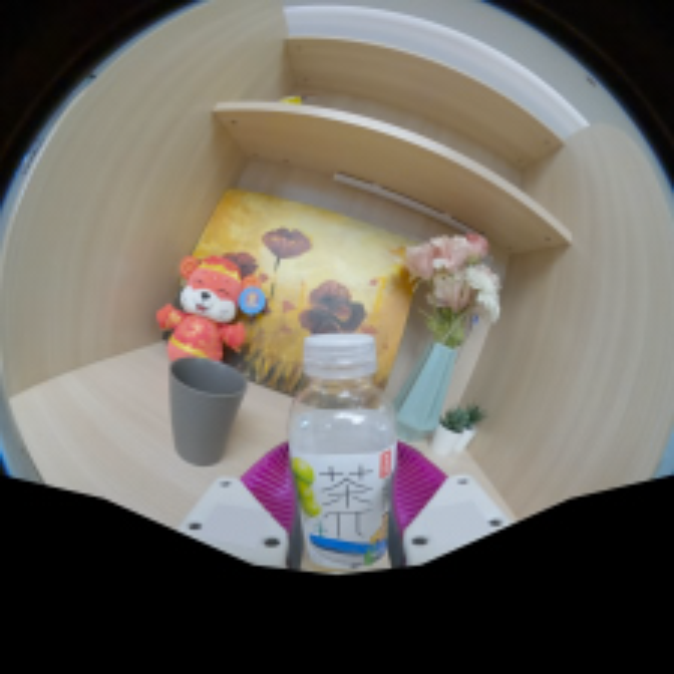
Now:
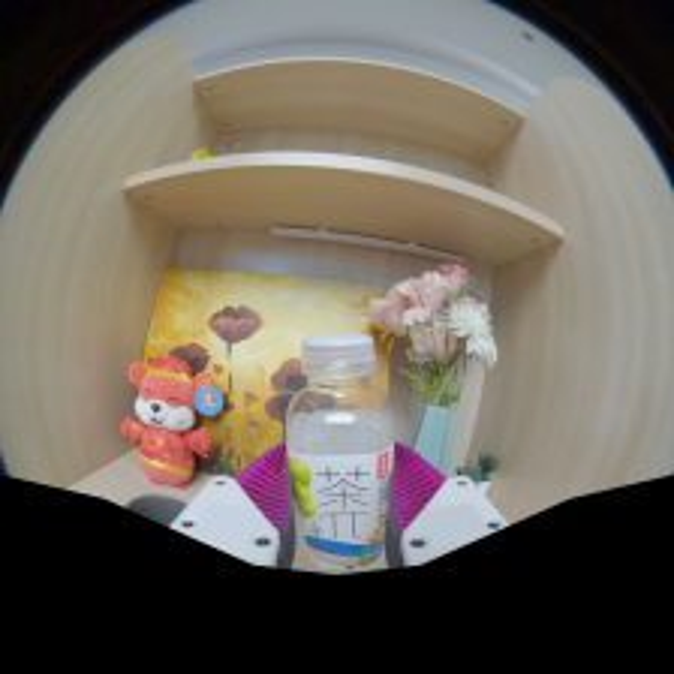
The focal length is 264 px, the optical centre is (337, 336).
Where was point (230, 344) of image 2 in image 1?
[278, 258]
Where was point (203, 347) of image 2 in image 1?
[253, 257]
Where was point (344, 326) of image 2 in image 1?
[379, 265]
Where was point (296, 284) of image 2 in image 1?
[346, 222]
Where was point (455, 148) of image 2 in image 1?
[500, 150]
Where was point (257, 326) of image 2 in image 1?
[306, 248]
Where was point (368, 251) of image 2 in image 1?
[410, 212]
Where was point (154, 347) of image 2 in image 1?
[205, 251]
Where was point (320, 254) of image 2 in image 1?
[369, 204]
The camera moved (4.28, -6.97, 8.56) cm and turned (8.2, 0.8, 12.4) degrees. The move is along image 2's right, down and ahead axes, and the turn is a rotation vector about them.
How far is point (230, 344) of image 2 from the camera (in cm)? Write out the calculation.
In image 1: (278, 258)
Lens distortion: too large to triangulate
Depth by eye ≈ 45.5 cm
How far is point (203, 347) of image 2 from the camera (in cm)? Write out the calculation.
In image 1: (253, 257)
Lens distortion: too large to triangulate
Depth by eye ≈ 45.2 cm
